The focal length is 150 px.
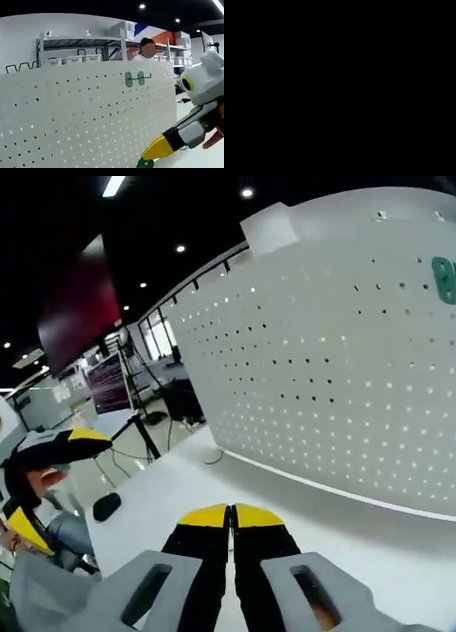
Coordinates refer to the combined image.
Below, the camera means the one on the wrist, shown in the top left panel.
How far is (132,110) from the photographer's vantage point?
443mm

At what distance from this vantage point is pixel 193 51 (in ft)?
16.51

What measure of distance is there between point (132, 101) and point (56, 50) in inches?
101.32

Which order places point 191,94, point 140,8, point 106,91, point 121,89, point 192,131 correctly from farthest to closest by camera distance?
point 140,8, point 121,89, point 106,91, point 191,94, point 192,131

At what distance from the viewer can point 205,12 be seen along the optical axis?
141.72 inches

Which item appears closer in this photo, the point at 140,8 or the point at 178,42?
the point at 140,8

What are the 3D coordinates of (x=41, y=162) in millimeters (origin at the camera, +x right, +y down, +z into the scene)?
(-174, 169, 284)

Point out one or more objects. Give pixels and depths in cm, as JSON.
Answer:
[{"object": "white pegboard", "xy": [66, 123], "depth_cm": 33.0}]

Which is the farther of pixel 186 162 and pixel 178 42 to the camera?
pixel 178 42

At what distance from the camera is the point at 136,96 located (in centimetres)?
45.5

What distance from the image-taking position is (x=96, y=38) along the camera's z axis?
2.56 m

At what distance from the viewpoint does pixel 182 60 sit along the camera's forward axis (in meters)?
4.02

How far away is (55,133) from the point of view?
312mm

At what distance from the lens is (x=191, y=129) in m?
0.17

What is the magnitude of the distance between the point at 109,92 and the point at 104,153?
0.556 feet

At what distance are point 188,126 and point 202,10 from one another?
4.80 meters

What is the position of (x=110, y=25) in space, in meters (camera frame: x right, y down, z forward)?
(-0.085, -1.408, 3.393)

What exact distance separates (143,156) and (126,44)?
3051 millimetres
